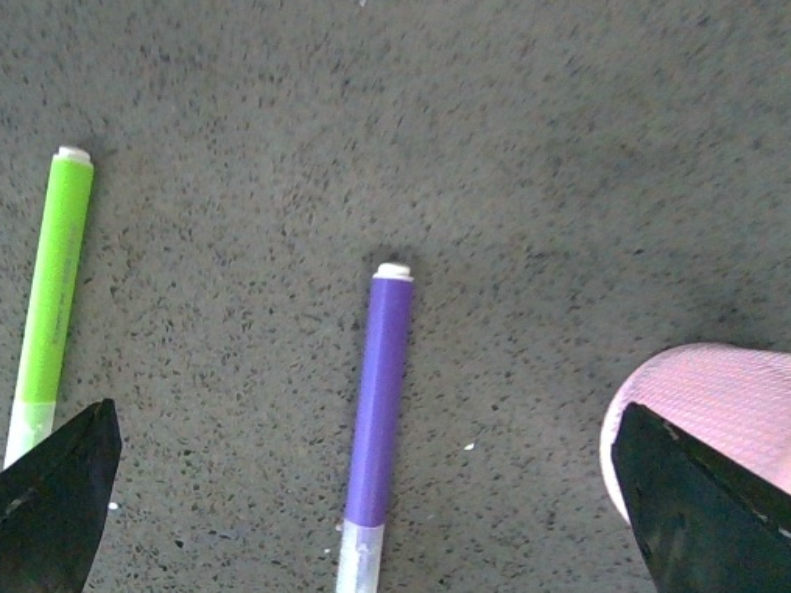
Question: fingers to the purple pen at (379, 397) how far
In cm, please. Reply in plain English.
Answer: The fingertips are 13.1 centimetres from the purple pen at (379, 397).

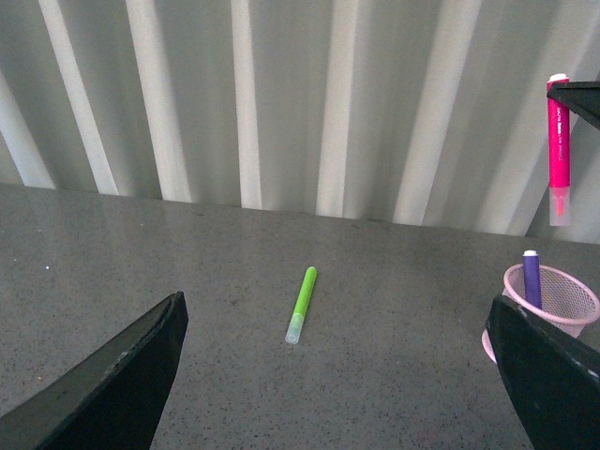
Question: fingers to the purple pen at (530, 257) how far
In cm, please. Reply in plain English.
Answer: The fingertips are 39.6 centimetres from the purple pen at (530, 257).

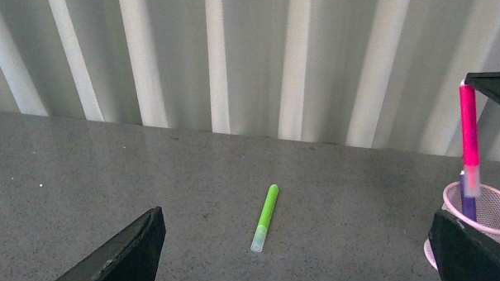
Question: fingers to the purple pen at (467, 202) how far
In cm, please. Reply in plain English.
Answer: The fingertips are 38.5 centimetres from the purple pen at (467, 202).

